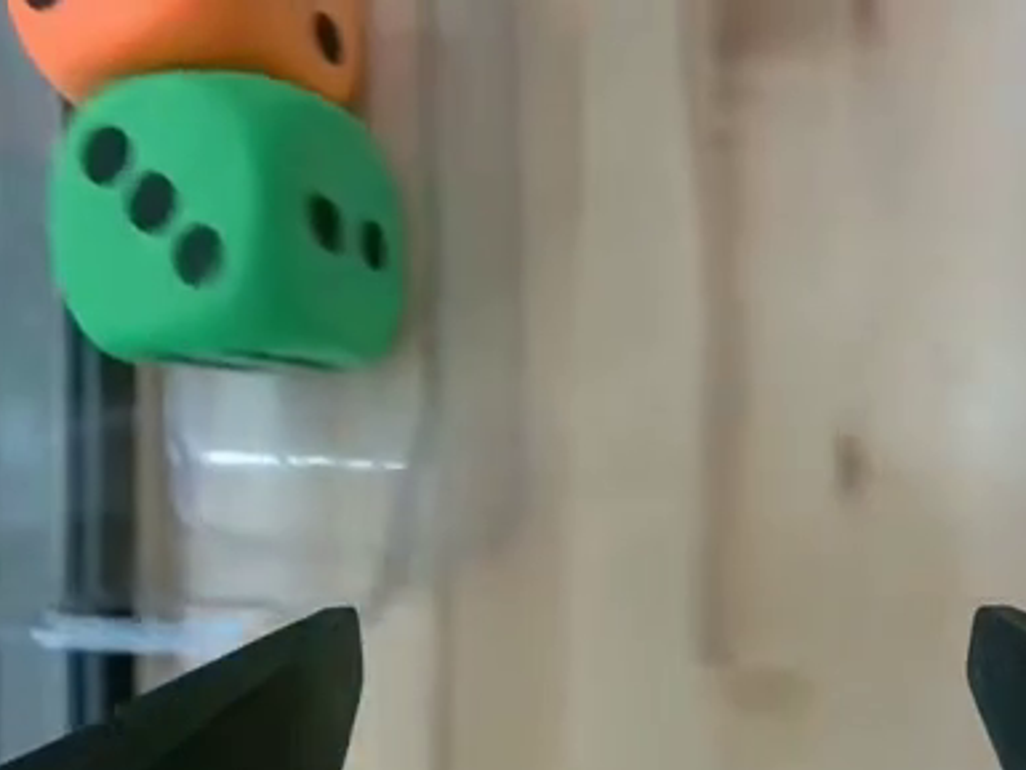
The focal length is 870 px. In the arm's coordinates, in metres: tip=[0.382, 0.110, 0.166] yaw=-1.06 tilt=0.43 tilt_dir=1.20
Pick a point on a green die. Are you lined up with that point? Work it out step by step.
Green die: at (225, 201)
Going straight down, the gripper lands at: (776, 534)
Gap right in the picture ≈ -0.142 m
Gap up in the picture ≈ 0.094 m
Picture right, in the arm's axes = (cos(yaw), sin(yaw)) = (cos(-1.06), sin(-1.06)) = (0.489, -0.872)
Picture up, in the arm's axes = (-sin(yaw), cos(yaw)) = (0.872, 0.489)
Move = gap right × picture right + gap up × picture up = -0.142 × (0.489, -0.872) + 0.094 × (0.872, 0.489) = (0.013, 0.170) m
Goal = tip + move = (0.382, 0.110) + (0.013, 0.170) = (0.395, 0.280) m
Length of the move = √(0.013² + 0.170²) = 0.170 m
Lined up (within 0.02 m)? 0.170 ≥ 0.02, so no
